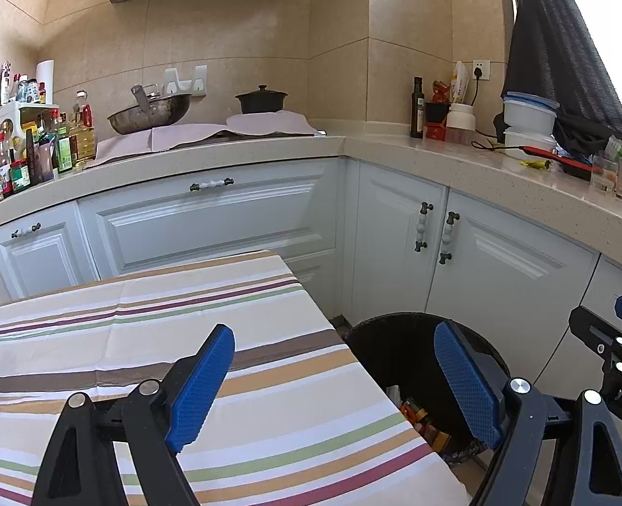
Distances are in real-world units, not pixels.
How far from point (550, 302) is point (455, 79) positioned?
940 mm

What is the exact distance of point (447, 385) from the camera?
43.0 centimetres

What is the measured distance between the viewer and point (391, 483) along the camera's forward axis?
167 mm

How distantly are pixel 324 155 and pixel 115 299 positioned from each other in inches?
26.46

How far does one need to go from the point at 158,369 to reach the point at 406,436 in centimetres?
26.8

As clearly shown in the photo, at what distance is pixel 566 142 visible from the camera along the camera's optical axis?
58.2 centimetres

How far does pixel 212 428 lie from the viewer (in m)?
0.219

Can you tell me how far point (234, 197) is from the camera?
0.778 metres

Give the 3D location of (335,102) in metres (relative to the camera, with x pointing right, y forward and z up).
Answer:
(0.092, 1.056, 0.611)

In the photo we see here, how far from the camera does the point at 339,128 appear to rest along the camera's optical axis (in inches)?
42.45

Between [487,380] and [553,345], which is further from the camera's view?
[553,345]

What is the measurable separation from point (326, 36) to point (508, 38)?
76.5 cm

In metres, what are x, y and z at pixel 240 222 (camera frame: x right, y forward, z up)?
(-0.206, 0.820, 0.087)

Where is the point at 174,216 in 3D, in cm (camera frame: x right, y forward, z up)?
(-37.6, 72.3, 9.7)

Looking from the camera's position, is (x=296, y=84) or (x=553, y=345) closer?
(x=553, y=345)

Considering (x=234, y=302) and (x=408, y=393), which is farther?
(x=408, y=393)

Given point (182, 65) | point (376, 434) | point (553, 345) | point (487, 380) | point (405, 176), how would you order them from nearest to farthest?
point (487, 380) → point (376, 434) → point (553, 345) → point (405, 176) → point (182, 65)

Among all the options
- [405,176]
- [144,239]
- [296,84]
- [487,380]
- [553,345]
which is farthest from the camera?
[296,84]

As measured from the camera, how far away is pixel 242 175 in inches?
29.87

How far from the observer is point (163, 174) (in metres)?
0.651

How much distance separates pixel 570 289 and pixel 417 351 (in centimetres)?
30.0

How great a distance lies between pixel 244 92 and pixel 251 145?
62.6cm

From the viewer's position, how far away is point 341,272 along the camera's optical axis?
3.492 feet
